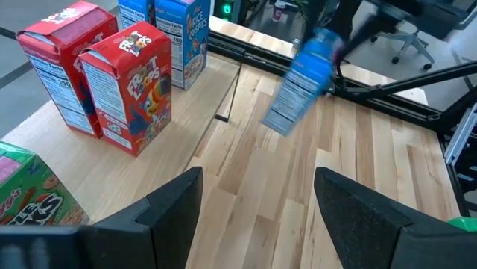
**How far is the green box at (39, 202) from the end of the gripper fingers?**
15.3cm

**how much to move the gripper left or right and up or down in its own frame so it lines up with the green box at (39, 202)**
left by 14.3cm / down by 4.0cm

